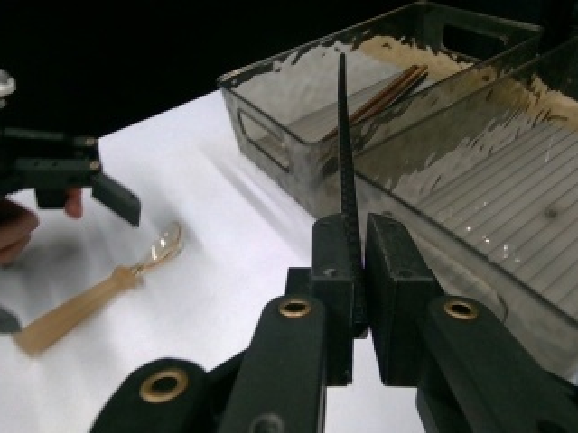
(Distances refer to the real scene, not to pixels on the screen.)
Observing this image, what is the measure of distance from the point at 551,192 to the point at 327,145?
0.182 meters

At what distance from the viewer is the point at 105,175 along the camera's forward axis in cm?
27.9

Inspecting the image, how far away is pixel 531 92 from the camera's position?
31.7cm

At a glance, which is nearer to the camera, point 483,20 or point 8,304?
point 8,304

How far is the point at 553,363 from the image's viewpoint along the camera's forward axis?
0.542 ft

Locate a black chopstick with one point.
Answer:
[345,154]

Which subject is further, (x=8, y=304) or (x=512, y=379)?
(x=8, y=304)

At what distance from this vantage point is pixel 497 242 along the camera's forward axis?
0.871 ft

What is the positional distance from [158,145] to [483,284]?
371 millimetres

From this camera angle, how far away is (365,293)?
91mm

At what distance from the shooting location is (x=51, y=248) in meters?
0.348

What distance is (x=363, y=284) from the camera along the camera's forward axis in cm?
9.2

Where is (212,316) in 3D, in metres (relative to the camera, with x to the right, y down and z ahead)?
(-0.051, 0.067, 0.268)

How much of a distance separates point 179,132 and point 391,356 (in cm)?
42.5

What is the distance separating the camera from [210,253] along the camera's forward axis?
31.1 cm

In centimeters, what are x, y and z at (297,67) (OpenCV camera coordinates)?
(0.9, -15.0, 39.5)

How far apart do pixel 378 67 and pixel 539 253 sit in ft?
0.943

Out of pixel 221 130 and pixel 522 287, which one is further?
pixel 221 130
